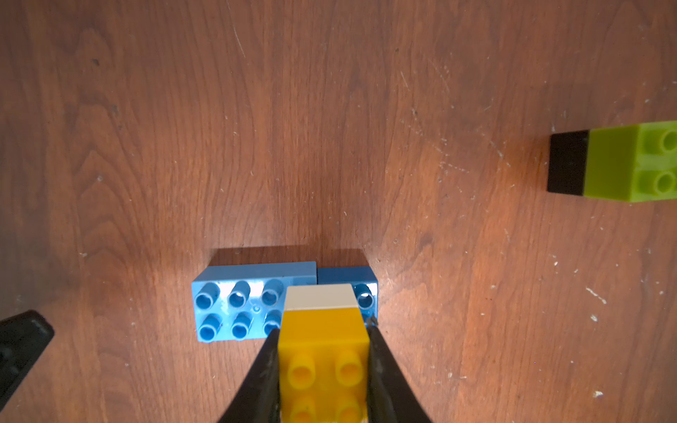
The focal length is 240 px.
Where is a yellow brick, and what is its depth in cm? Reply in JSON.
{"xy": [323, 344], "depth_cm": 7.6}
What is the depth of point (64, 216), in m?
0.125
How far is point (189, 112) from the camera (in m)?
0.122
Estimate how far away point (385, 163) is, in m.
0.134
